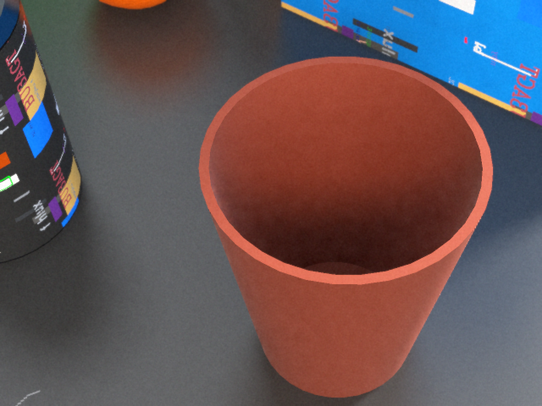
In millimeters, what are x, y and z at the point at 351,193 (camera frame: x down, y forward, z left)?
(-4, 319, -30)

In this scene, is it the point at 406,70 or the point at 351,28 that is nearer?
the point at 406,70

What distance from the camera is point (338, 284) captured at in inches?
8.90

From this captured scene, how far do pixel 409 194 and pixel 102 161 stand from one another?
0.514 feet

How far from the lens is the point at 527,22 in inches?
14.07

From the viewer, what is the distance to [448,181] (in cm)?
27.7

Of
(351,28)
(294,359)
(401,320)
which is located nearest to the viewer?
(401,320)

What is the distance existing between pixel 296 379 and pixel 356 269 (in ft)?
0.19

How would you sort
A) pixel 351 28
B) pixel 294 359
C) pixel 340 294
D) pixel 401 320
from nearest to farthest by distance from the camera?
pixel 340 294
pixel 401 320
pixel 294 359
pixel 351 28

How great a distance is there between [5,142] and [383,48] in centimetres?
20.0

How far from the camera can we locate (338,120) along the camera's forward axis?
0.29 m

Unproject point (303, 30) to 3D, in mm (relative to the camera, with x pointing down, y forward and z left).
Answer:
(-90, 439, -17)

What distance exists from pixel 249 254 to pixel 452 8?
197 mm

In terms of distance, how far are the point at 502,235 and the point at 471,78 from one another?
0.08 meters

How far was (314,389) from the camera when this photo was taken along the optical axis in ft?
1.03

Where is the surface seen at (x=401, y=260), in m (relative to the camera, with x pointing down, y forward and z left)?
(0.022, 0.325, -0.051)

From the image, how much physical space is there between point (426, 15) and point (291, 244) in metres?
0.13

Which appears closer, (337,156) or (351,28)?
(337,156)

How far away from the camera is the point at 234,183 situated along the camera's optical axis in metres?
0.28

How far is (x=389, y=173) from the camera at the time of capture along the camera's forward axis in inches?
11.97

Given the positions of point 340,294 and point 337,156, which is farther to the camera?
point 337,156

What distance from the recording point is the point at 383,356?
28.5 centimetres

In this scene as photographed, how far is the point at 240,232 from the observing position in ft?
0.96
